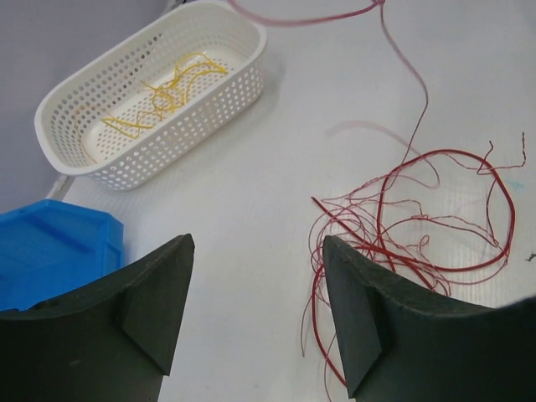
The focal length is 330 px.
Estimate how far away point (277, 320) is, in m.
0.349
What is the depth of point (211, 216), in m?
0.436
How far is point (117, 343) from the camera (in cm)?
7.7
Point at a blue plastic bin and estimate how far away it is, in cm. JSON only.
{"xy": [59, 246], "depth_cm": 41.9}
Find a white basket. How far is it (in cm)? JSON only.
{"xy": [80, 146], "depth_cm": 54.5}
